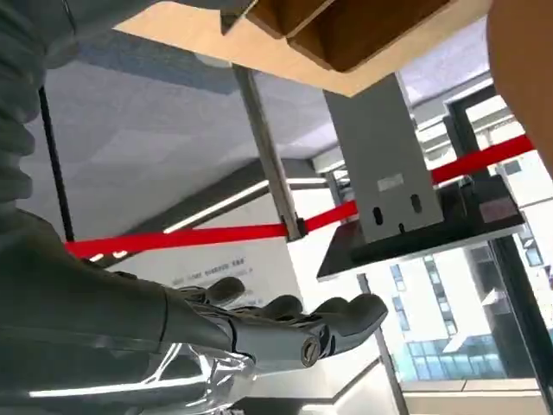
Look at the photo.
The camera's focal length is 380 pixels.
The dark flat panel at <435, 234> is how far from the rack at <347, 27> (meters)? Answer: about 0.80 meters
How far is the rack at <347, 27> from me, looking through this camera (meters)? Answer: about 0.19 meters
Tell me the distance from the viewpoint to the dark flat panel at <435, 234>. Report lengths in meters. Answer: about 0.89 meters
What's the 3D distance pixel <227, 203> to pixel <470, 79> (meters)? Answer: about 2.34 meters
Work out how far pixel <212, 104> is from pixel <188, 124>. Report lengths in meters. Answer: about 0.25 meters
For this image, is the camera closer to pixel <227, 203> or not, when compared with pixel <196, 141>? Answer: no
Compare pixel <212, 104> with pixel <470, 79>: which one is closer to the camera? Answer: pixel <212, 104>
